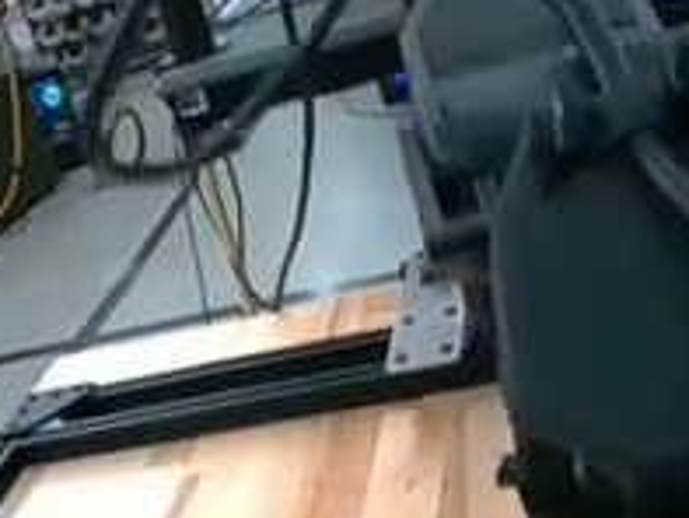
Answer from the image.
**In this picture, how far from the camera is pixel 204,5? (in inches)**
roughly 50.0 inches

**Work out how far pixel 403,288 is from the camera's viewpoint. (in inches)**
roughly 33.0 inches

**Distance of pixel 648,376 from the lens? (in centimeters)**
roughly 18.6 centimeters

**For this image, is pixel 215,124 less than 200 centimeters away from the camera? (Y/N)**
Y

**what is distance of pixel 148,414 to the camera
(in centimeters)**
roughly 79.2 centimeters

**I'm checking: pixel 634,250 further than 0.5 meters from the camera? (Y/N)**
N

